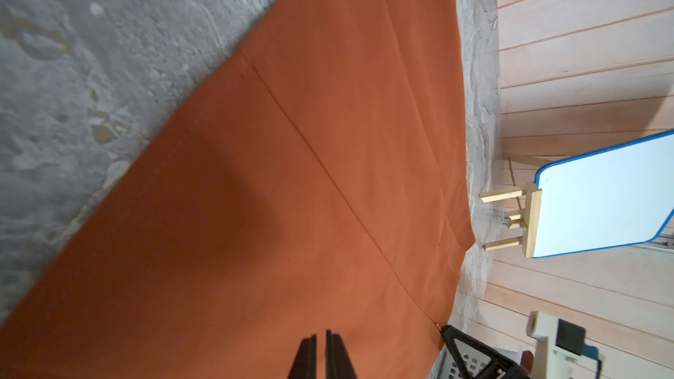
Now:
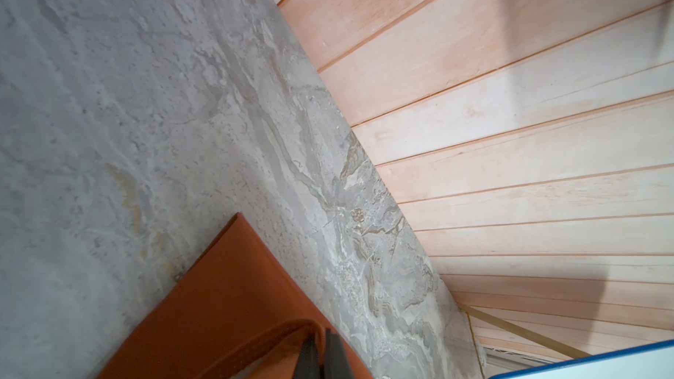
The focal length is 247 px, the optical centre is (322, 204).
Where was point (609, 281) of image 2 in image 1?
[668, 97]
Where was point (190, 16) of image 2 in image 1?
out of view
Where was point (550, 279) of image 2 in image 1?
[609, 103]
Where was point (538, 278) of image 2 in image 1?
[597, 104]
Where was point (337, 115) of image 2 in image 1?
out of view
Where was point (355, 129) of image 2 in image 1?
out of view
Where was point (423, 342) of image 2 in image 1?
[484, 147]
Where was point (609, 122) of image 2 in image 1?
out of view
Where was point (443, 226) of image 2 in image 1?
[527, 40]
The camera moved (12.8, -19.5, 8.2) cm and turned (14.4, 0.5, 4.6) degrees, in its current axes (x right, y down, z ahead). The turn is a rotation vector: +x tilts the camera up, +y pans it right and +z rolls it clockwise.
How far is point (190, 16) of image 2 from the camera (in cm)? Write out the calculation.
Match in image 1: out of view, so can't triangulate
Estimated depth ≈ 15.3 cm
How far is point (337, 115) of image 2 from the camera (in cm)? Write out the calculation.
Match in image 1: out of view, so can't triangulate
Estimated depth ≈ 25.6 cm
